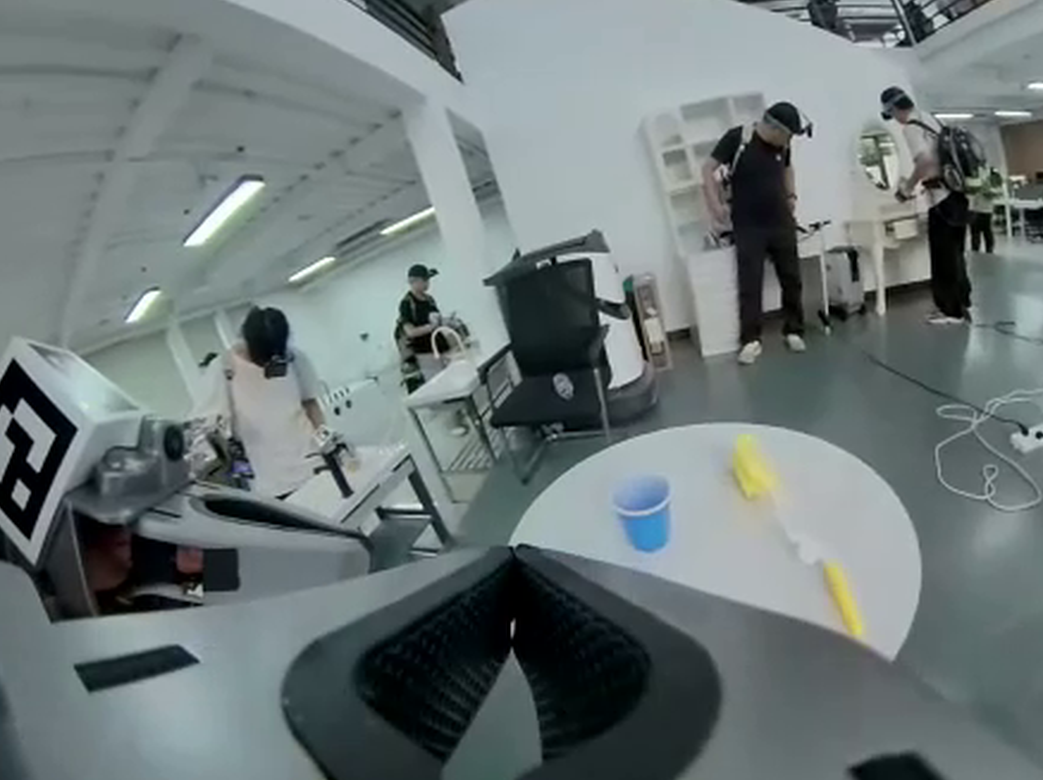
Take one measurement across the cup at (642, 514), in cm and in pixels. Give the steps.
Real span ≈ 9.0 cm
Endpoints: (642, 475), (642, 552)
Apparent span = 552 − 475 = 77 px
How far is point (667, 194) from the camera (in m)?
2.468
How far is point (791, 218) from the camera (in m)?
1.902
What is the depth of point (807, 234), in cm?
209.8
